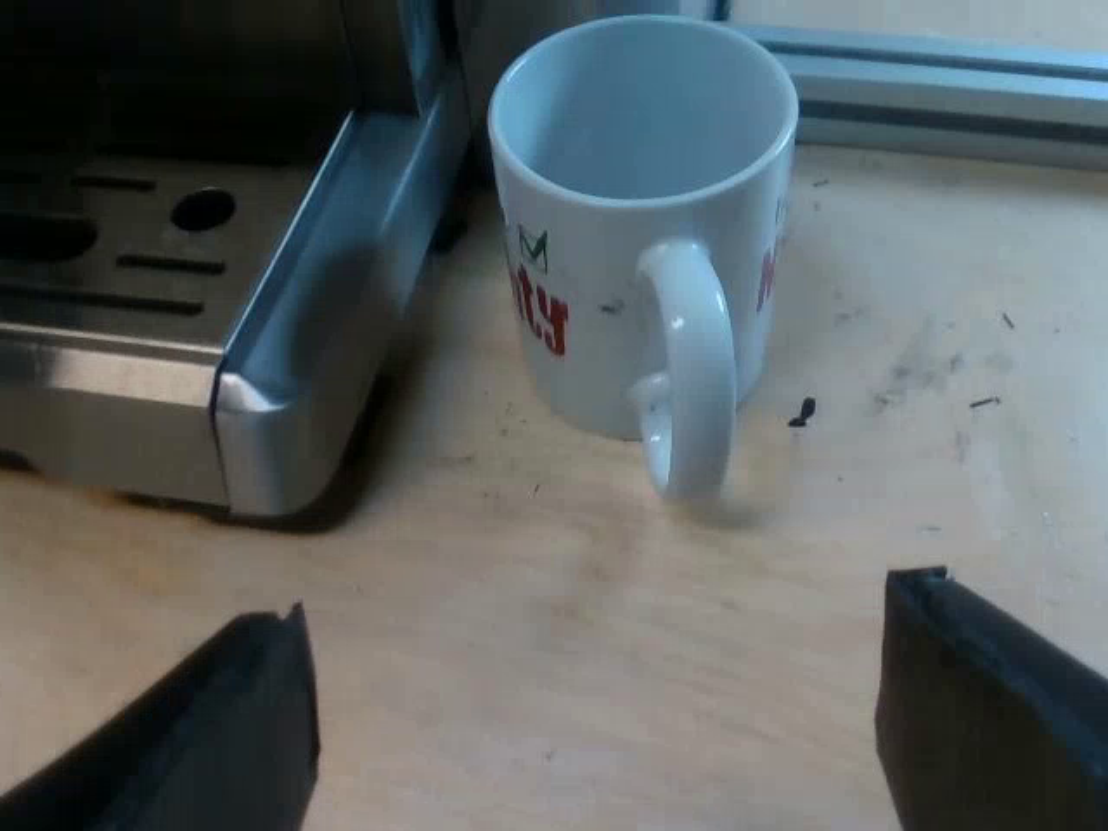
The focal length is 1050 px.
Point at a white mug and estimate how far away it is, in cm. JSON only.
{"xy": [632, 243], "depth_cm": 26.5}
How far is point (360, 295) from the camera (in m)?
0.310
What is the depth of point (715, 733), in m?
0.271
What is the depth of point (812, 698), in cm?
27.6
